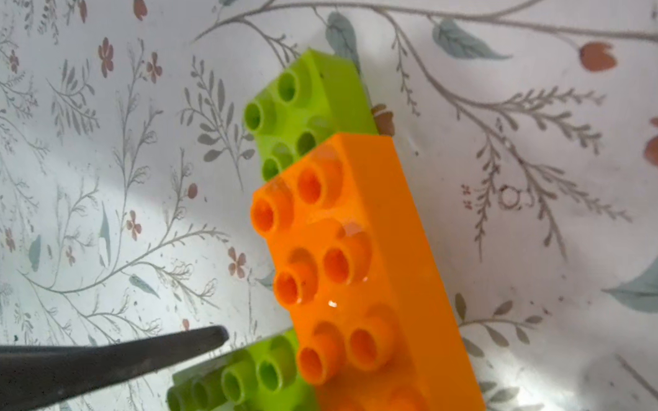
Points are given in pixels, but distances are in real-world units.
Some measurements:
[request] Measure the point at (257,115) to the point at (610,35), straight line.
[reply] about 9.4 centimeters
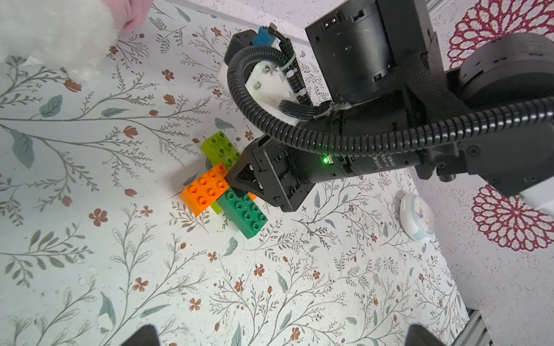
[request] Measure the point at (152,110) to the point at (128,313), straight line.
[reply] about 23.1 centimeters
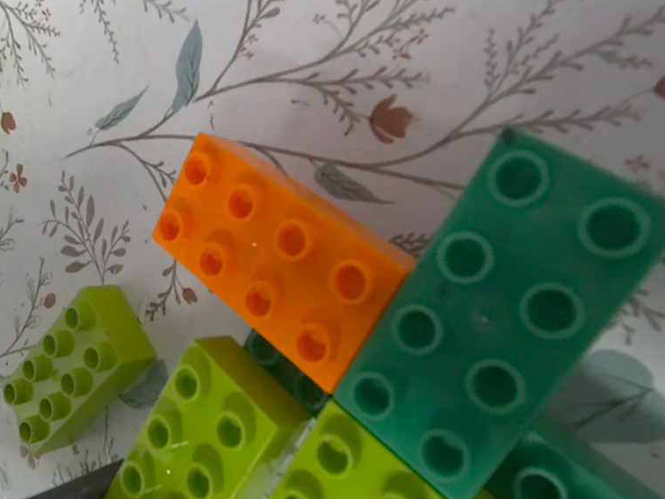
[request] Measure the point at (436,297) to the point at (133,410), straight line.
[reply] about 13.4 centimeters
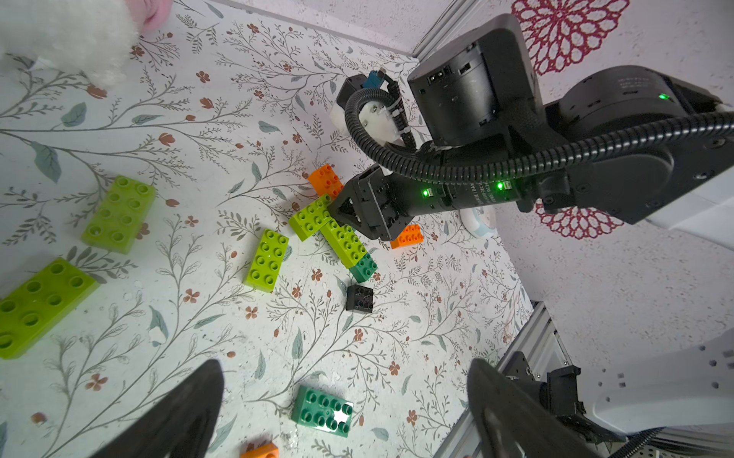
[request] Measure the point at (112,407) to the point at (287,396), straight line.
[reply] about 15.0 centimeters
